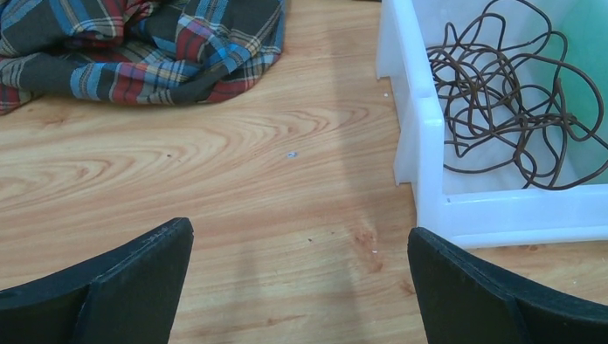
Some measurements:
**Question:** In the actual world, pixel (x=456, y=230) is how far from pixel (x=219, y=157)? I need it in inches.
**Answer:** 6.2 inches or so.

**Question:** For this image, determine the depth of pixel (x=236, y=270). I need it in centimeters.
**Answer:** Maybe 21.7 centimeters.

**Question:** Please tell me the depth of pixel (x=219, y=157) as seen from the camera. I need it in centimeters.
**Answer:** Its depth is about 25.9 centimeters.

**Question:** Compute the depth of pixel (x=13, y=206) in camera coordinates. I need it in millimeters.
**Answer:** About 252 millimeters.

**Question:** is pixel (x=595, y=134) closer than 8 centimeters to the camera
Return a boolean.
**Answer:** False

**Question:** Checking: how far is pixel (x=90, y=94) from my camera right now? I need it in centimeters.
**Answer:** Approximately 26.7 centimeters.

